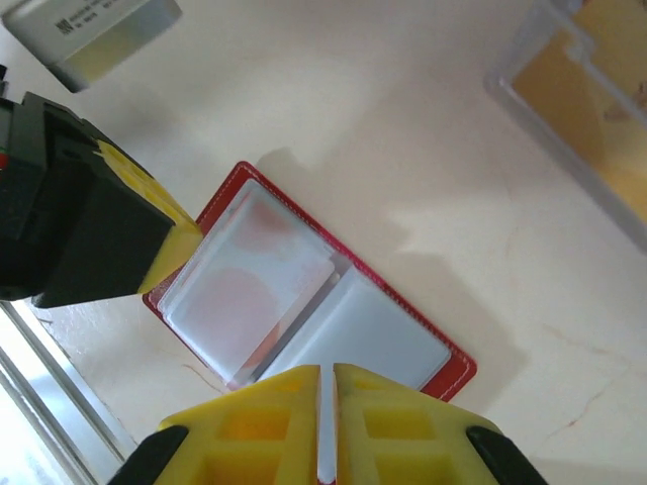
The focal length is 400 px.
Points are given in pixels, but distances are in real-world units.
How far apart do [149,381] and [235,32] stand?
21.0cm

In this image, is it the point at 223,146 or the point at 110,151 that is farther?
the point at 223,146

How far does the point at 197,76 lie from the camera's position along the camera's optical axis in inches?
8.88

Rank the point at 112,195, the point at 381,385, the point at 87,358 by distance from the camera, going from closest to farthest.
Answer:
the point at 381,385 → the point at 112,195 → the point at 87,358

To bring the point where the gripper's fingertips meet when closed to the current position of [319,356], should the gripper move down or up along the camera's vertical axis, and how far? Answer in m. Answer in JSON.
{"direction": "down", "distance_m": 0.023}

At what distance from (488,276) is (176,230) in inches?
5.49

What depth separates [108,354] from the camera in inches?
9.78

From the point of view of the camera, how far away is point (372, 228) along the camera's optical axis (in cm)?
19.8

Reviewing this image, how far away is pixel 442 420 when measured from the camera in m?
0.065

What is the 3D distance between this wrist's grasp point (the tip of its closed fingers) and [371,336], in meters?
0.099

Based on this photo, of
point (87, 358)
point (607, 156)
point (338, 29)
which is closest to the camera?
point (607, 156)

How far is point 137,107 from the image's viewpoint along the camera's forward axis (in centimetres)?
23.8

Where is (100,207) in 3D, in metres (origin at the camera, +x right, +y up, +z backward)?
(-0.077, 0.012, -0.138)

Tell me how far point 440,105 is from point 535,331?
0.113m

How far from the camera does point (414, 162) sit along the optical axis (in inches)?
7.54

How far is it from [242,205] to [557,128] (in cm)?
15.3

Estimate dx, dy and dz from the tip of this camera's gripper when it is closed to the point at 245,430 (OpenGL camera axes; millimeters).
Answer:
(-15, -1, 21)

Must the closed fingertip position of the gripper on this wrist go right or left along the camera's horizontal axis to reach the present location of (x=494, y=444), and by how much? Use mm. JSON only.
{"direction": "right", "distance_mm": 24}

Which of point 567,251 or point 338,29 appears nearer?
point 567,251

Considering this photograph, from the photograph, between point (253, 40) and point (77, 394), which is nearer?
point (253, 40)

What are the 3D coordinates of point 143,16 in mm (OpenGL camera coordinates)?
(-51, 65, -112)

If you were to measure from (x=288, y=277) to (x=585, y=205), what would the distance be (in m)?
0.139

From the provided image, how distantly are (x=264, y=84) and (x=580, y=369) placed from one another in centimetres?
20.6

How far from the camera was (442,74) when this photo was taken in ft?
0.614

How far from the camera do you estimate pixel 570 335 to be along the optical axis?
0.568 ft

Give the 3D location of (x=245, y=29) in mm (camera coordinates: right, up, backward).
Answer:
(-42, 117, -216)

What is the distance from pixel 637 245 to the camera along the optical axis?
165 millimetres
